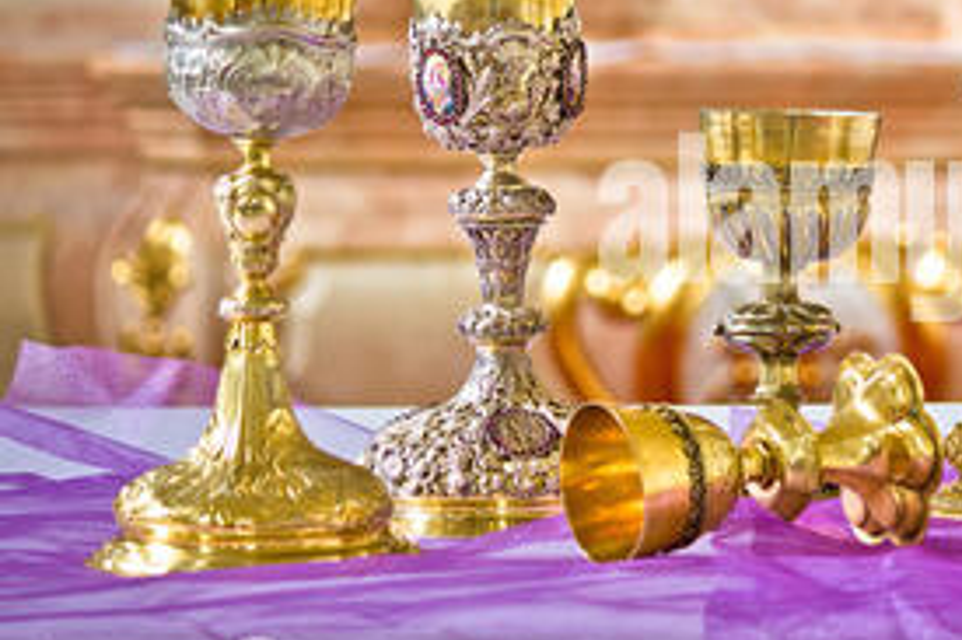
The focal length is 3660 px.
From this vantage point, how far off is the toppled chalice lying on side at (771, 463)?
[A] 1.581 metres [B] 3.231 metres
A

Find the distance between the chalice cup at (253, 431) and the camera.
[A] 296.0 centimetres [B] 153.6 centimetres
B

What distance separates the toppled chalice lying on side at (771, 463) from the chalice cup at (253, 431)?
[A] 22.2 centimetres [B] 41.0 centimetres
A

